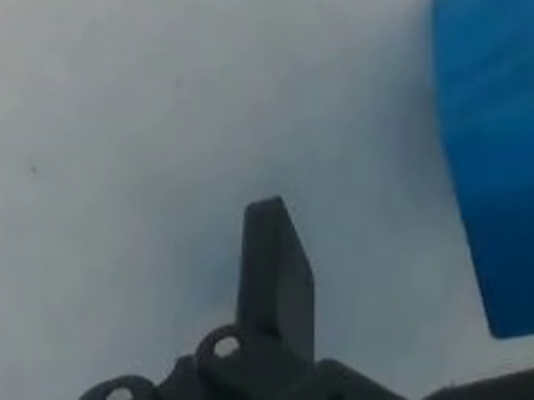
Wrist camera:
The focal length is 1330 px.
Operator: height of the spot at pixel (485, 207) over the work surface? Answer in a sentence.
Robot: It's 52 millimetres up.
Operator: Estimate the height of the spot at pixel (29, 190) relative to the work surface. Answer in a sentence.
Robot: Its height is 0 millimetres.
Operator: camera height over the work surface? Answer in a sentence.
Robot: The camera is at 243 millimetres.
